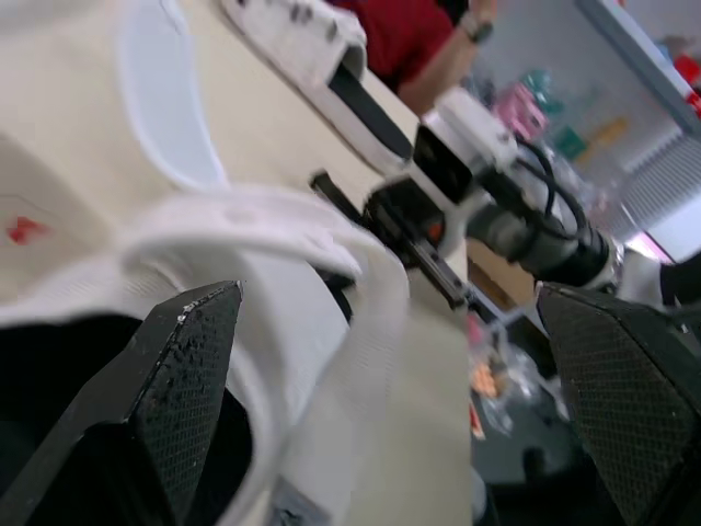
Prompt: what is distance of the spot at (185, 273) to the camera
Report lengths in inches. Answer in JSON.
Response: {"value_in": 4.4}

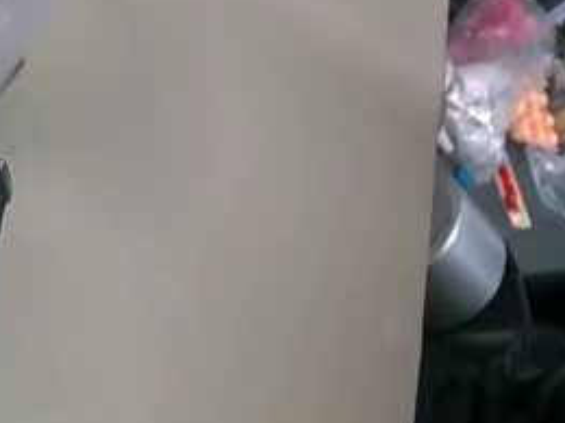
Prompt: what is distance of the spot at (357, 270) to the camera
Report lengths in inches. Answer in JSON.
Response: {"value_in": 7.8}

